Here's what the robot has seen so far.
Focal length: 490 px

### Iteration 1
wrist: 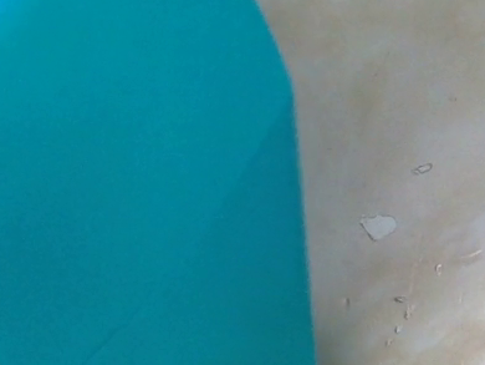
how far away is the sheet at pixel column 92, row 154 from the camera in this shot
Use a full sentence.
The sheet at pixel column 92, row 154 lies at roughly 12.2 cm from the camera.
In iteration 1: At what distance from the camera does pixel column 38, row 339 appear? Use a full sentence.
By my estimate, pixel column 38, row 339 is 12.9 cm from the camera.

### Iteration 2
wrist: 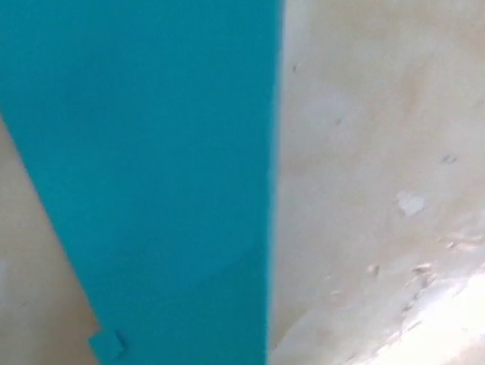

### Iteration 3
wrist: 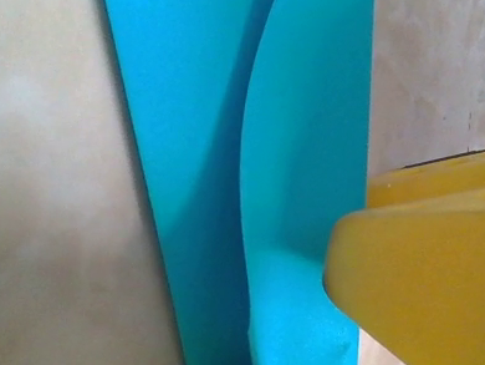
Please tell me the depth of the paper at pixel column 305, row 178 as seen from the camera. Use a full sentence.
In camera coordinates, the paper at pixel column 305, row 178 has a depth of 9.5 cm.

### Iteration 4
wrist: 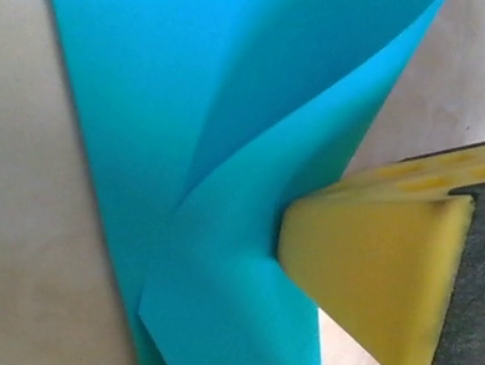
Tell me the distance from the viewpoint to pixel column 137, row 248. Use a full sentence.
Looking through the camera, pixel column 137, row 248 is about 8.1 cm away.

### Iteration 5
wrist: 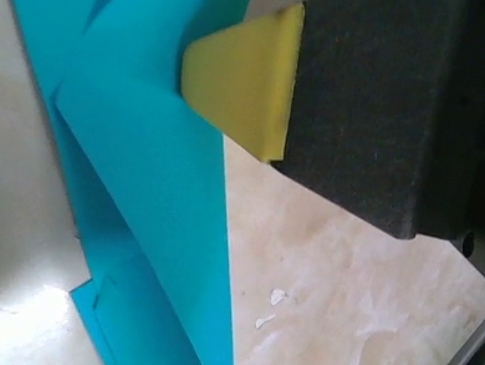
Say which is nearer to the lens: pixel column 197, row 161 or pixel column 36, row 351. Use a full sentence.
In this photo, of pixel column 197, row 161 and pixel column 36, row 351, the one closer to the camera is pixel column 36, row 351.

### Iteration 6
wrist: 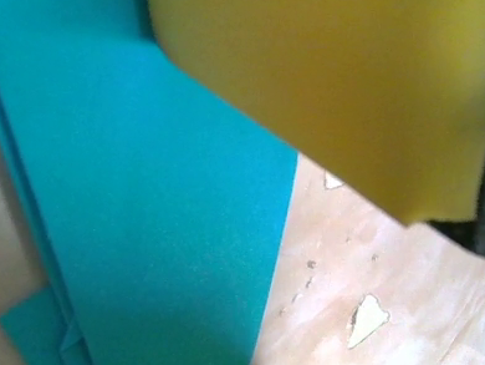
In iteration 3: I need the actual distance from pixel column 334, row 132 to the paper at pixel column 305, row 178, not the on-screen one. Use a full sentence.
The real-world distance between pixel column 334, row 132 and the paper at pixel column 305, row 178 is approximately 1.1 cm.
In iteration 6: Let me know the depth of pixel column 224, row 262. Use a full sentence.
Pixel column 224, row 262 is at a depth of 7.3 cm.
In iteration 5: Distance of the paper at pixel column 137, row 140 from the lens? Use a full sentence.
The depth of the paper at pixel column 137, row 140 is 12.5 cm.
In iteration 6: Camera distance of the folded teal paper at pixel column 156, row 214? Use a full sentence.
The distance from the camera to the folded teal paper at pixel column 156, row 214 is 6.3 cm.
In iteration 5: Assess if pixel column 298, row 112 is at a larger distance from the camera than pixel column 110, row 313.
No
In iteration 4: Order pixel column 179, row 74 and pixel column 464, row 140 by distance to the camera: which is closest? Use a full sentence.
Pixel column 179, row 74 and pixel column 464, row 140 differ in depth, and the closer of them is pixel column 179, row 74.
